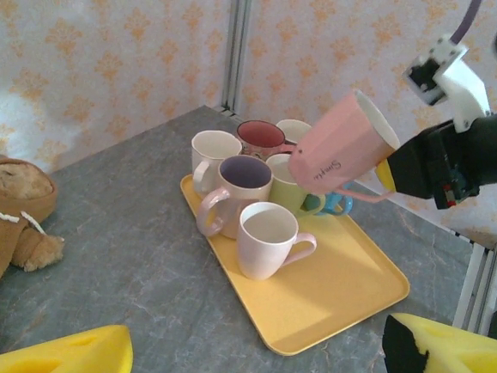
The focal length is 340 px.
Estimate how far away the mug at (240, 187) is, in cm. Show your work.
Actual size ≈ 13.4 cm
Opposite edges: (219, 232), (255, 157)
Apparent size = √((255 − 219)² + (232 − 157)²) = 83 px
Distance from the camera = focal length × actual size / apparent size = 340 × 13.4 / 83 = 54.9 cm
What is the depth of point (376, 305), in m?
0.51
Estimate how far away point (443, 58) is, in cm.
27.5
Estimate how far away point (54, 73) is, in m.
0.55
